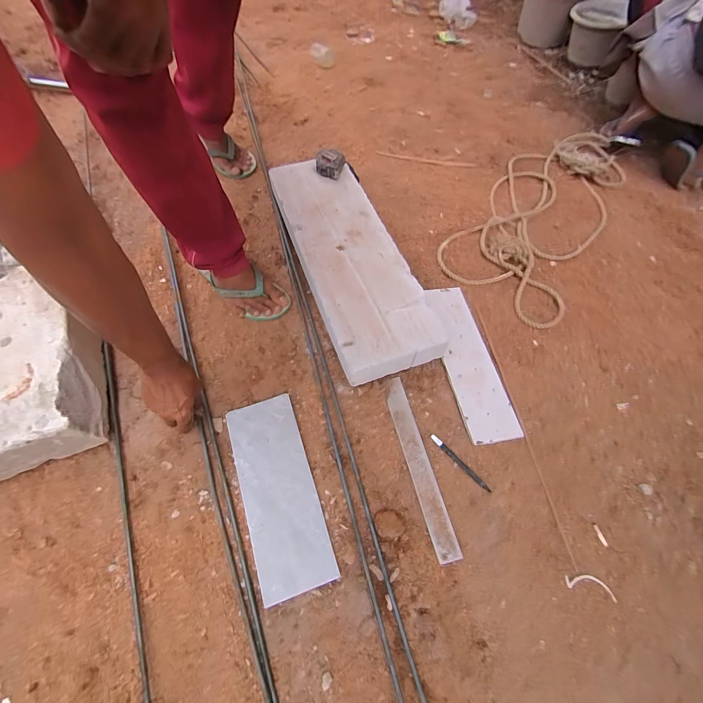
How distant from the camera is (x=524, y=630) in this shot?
0.490 meters

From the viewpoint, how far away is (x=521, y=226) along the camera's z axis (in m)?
0.856

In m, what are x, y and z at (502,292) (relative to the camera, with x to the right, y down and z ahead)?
(0.353, -0.137, 0.761)

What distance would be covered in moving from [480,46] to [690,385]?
1.627m

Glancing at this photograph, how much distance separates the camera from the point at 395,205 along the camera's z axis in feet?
2.906

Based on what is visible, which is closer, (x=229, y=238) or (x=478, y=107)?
(x=229, y=238)

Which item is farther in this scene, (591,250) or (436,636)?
(591,250)

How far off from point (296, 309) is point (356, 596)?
525 mm

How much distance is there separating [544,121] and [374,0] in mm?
1201

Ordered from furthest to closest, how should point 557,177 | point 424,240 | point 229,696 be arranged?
point 557,177
point 424,240
point 229,696

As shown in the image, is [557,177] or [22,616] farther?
[557,177]

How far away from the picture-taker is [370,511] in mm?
536

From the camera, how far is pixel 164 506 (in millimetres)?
528

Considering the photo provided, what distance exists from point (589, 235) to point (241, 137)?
3.377ft

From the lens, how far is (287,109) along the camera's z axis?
1.057 metres

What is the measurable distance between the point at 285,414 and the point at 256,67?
4.338 ft

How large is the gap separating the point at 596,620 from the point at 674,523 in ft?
0.816

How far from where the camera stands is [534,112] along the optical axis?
4.033ft

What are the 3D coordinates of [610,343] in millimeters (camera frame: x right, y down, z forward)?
(577, -18, 726)

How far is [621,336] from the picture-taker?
75.4 centimetres

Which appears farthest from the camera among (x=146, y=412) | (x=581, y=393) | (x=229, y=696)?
(x=581, y=393)

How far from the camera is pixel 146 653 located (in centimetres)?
45.0

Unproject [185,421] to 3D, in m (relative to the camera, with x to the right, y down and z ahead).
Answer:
(-0.269, 0.113, 0.527)
